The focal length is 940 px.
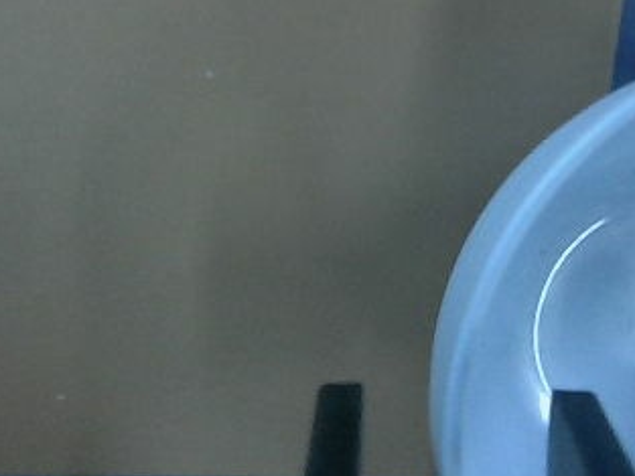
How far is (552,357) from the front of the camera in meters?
0.224

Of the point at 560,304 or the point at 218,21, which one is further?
the point at 560,304

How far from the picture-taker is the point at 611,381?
22.8 cm

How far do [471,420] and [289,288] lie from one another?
4.9 cm

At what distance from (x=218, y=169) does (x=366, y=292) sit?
0.146 ft

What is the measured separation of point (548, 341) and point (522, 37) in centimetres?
7.1

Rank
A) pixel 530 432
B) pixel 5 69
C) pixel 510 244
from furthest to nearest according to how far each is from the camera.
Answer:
pixel 530 432 → pixel 5 69 → pixel 510 244

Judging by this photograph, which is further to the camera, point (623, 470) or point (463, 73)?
point (463, 73)

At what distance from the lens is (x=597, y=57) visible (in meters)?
0.213

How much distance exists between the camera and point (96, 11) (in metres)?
0.192

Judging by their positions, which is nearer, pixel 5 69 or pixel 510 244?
pixel 510 244

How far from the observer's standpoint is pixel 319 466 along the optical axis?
0.446 feet

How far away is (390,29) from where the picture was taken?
0.203m

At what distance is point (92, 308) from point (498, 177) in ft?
0.312

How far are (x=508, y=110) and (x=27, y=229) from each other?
0.356 feet

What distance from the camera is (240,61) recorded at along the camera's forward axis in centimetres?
20.0

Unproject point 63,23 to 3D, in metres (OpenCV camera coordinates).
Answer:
(-0.052, -0.044, 0.192)

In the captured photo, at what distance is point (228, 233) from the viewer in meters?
0.208

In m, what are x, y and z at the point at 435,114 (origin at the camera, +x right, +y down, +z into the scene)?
(0.027, -0.028, 0.210)

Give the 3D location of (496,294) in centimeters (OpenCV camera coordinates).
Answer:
(4.0, 1.3, 21.1)

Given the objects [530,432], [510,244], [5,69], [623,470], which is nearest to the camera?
[623,470]

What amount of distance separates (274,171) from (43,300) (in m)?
0.056

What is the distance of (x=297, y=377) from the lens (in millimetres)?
219
